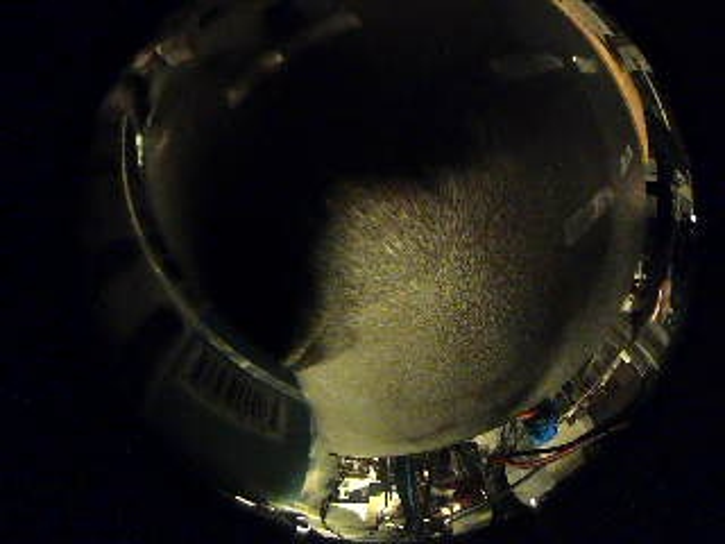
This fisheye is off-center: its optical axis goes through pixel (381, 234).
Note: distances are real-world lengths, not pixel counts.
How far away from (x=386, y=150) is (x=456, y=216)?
0.025 m

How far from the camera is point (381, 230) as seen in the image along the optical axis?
0.045 metres

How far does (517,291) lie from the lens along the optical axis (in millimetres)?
46

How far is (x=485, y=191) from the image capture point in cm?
4.2

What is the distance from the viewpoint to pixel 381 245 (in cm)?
4.5

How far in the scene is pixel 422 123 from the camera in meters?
0.039

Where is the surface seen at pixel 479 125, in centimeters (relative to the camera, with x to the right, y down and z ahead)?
(2.6, -2.9, 3.9)

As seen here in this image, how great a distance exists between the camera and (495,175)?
4.1 cm

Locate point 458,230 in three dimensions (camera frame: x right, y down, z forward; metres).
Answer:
(0.020, 0.000, 0.044)

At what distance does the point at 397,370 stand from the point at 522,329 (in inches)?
2.03

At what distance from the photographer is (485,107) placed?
37 millimetres

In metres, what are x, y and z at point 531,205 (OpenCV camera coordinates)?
(0.045, -0.008, 0.041)

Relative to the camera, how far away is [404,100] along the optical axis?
1.49 inches

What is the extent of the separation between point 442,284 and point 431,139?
40 mm

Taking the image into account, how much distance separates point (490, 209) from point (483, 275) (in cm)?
2.0

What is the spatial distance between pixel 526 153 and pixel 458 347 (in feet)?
0.225

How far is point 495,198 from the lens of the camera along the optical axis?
1.66 inches
